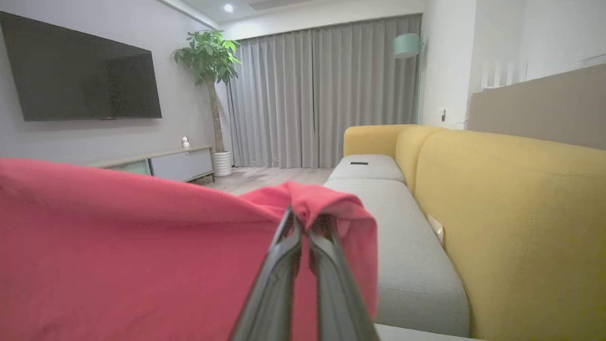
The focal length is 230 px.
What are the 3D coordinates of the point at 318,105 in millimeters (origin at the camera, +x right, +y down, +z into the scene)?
(243, -1326, 3673)

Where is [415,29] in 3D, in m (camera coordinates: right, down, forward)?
(1.520, -2.170, 3.086)

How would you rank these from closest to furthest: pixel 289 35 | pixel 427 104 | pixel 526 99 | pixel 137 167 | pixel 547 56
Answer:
pixel 526 99, pixel 547 56, pixel 137 167, pixel 427 104, pixel 289 35

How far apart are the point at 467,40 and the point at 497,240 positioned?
1584mm

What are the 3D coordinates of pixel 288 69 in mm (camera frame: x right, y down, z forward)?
(-235, -1895, 3662)

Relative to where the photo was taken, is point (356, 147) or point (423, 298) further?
point (356, 147)

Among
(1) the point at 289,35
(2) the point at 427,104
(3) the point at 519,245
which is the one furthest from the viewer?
(1) the point at 289,35

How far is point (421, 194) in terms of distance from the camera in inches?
51.82

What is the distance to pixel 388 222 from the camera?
900 millimetres

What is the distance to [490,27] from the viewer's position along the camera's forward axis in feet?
4.428

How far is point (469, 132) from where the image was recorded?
102.5cm

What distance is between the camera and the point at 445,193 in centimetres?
88.3

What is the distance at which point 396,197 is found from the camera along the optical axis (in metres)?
1.189

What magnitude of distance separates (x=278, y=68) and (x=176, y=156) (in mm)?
2180

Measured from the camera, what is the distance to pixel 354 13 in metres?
3.191

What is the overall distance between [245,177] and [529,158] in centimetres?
326.3

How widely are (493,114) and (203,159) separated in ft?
9.497

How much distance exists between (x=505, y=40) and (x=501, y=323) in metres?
1.655

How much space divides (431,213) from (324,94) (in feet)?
9.888

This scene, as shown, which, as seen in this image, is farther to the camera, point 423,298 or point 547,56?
point 547,56

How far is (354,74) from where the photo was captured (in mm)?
3425

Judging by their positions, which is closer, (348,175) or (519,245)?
(519,245)

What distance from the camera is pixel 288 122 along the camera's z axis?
3.868 m
